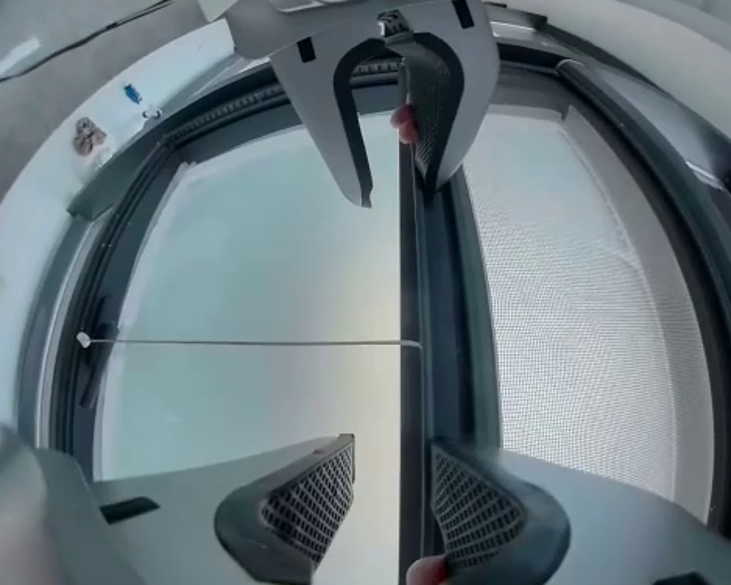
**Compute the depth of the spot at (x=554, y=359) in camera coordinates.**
Looks like 0.158 m.

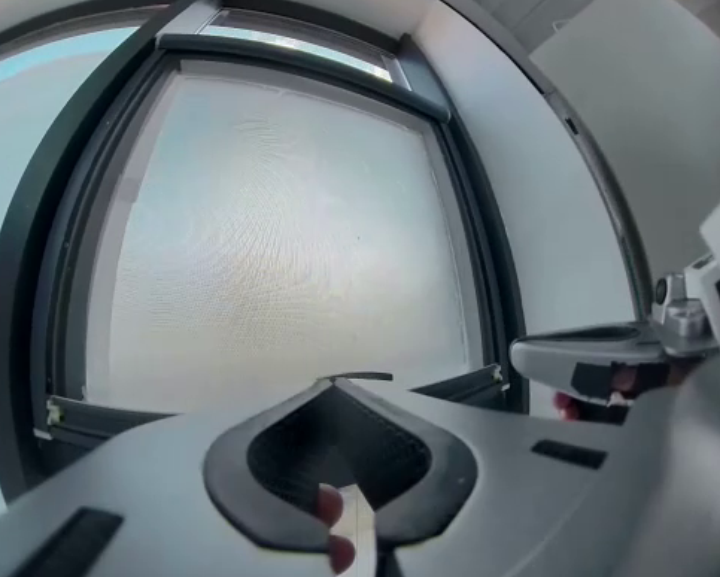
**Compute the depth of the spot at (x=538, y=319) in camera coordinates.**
Looks like 0.460 m.

